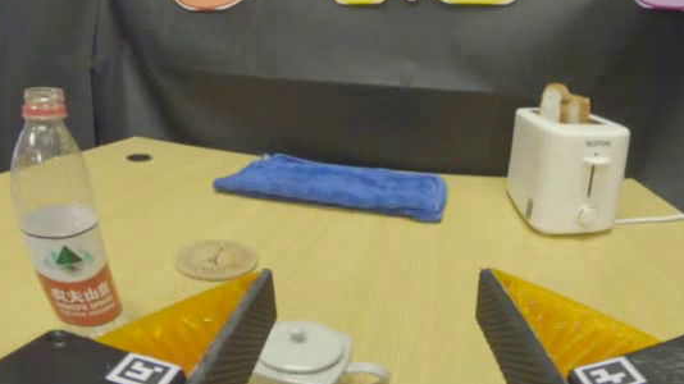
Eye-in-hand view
Not the pixel distance, the real one: how far is the coaster at 215,259 from the teapot at 306,365?
(A) 5 inches
(B) 19 inches
(C) 10 inches
=> (C)
Not the pixel distance, the real one: how far is point 500,347 from point 561,179?
(A) 24 inches
(B) 16 inches
=> (B)
Not the pixel distance, the real one: how far is point 338,123 from point 539,295?
(A) 86 inches
(B) 47 inches
(C) 158 inches
(D) 26 inches
=> (D)
Not the pixel distance, the real one: how far is point 464,320 from point 524,218?
(A) 11 inches
(B) 16 inches
(C) 24 inches
(D) 7 inches
=> (A)
Give the depth of the coaster at 215,259 relative to the camera.
(A) 17 inches
(B) 9 inches
(C) 5 inches
(D) 3 inches
=> (A)
depth from camera for point 561,179
(A) 4 inches
(B) 18 inches
(C) 38 inches
(D) 8 inches
=> (B)
camera to the teapot at 306,365 longer than camera to point 464,320?
(A) Yes
(B) No
=> (B)
I'd like the distance from the camera to point 539,295.
(A) 5 inches
(B) 9 inches
(C) 2 inches
=> (A)
